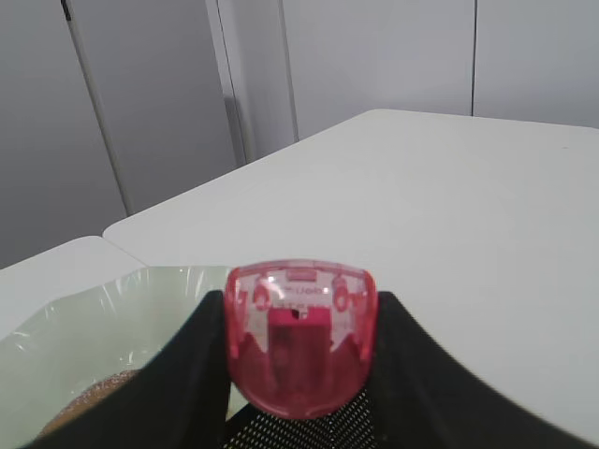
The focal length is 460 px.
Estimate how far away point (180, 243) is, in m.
0.54
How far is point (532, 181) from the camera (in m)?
0.55
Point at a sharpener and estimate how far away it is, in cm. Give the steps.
Location: (299, 338)
Opposite edges: (300, 260), (300, 418)
Span in pixels = 418 - 260 = 158 px
Real span ≈ 4.0 cm
Distance from the camera = focal length · real span / span in pixels = 460 · 4.0 / 158 = 11.6 cm
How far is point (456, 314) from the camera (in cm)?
36.4
